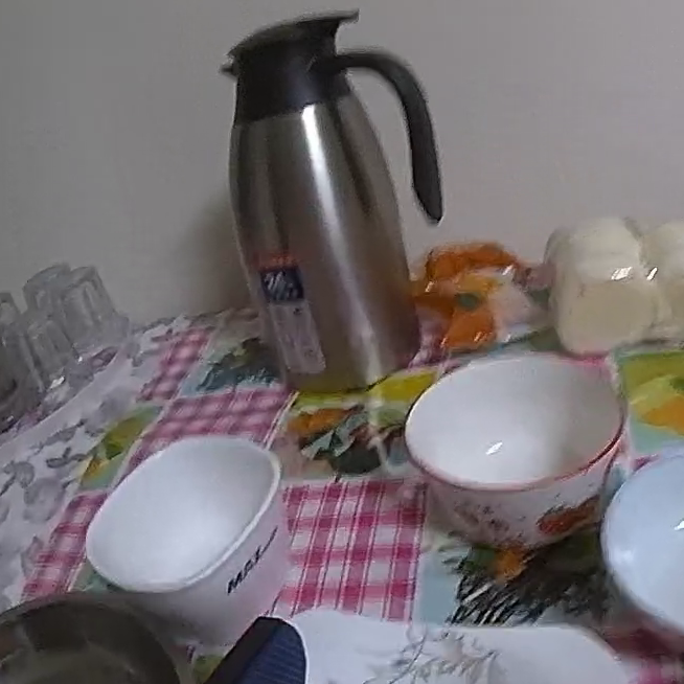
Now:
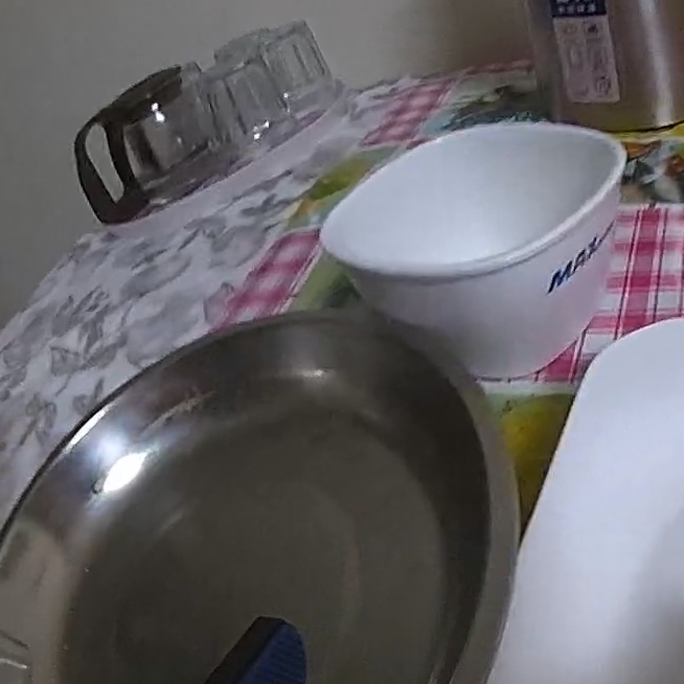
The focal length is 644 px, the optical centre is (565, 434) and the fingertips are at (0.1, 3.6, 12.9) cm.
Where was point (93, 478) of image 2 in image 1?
out of view
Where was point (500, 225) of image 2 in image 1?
[194, 543]
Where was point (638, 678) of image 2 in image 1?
out of view
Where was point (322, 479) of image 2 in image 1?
out of view
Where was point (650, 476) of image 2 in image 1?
out of view
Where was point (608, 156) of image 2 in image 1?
[268, 474]
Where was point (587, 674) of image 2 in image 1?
out of view
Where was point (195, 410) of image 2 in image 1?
[21, 659]
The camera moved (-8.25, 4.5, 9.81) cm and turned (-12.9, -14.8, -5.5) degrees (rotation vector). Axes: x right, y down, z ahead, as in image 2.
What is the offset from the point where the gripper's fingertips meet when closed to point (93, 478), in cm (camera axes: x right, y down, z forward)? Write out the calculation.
Same point in image 1: out of view, so can't triangulate
Depth by eye ≈ 22.7 cm
Right of the camera ≈ -20.8 cm
Down from the camera ≈ 1.9 cm
From the fingertips = (right, down, depth) - fingertips = (-20.8, 1.9, 22.7) - (0.1, 3.6, 12.9) = (-20.9, -1.7, 9.8) cm
Would the fingertips close on that exact spot? no
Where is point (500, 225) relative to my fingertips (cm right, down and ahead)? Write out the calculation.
Same point in image 1: (194, 543)
Lens distortion: too large to triangulate
Depth by eye ≈ 28.1 cm
Right of the camera ≈ -3.0 cm
Down from the camera ≈ -9.5 cm
From the fingertips = (right, down, depth) - fingertips = (-3.0, -9.5, 28.1) - (0.1, 3.6, 12.9) = (-3.1, -13.1, 15.2) cm
Would the fingertips close on that exact spot? no
